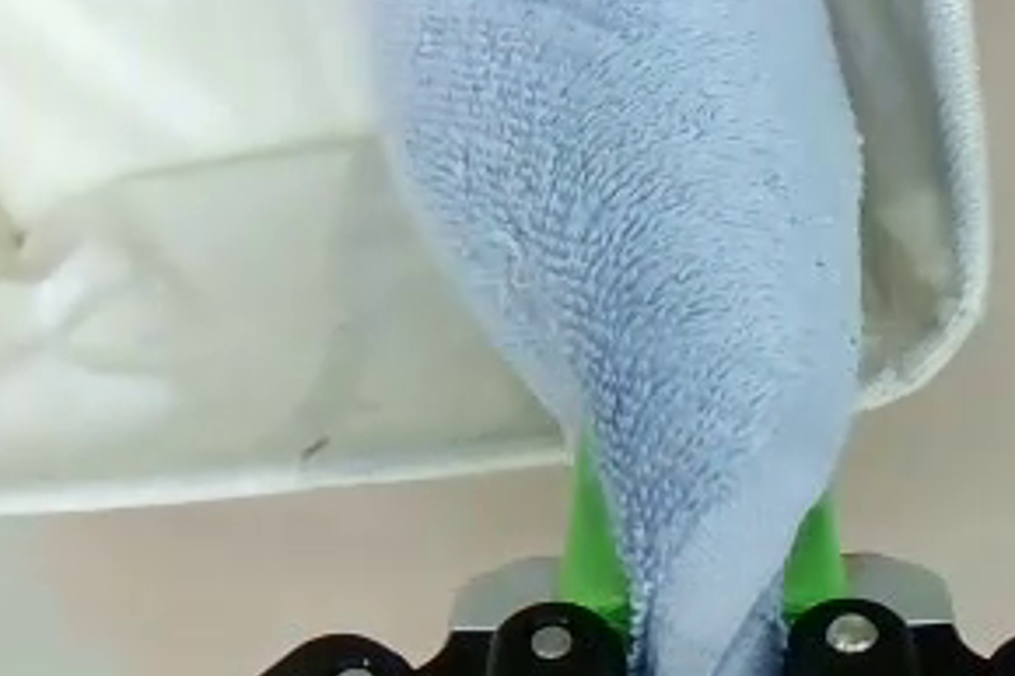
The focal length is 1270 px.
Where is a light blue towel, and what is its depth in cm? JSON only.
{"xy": [614, 99], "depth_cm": 14.3}
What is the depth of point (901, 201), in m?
0.23
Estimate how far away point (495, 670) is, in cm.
11.0
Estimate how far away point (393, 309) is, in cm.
28.0
